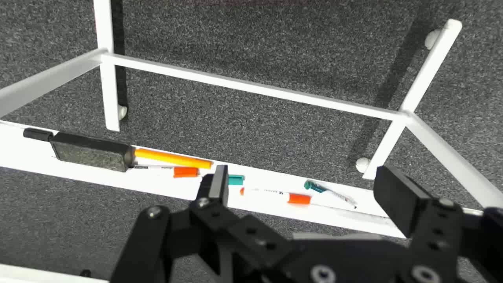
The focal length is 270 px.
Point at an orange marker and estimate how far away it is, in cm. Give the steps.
Pixel: (271, 193)
Edges: (240, 190), (310, 200)
Apparent span = √((310 - 240)² + (200 - 190)²) = 71 px
Physical span ≈ 13.9 cm
Distance = focal length × physical span / apparent span = 270 × 13.9 / 71 = 52.9 cm
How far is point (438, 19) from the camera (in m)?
1.058
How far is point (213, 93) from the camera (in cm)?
126.8
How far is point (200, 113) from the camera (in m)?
1.326
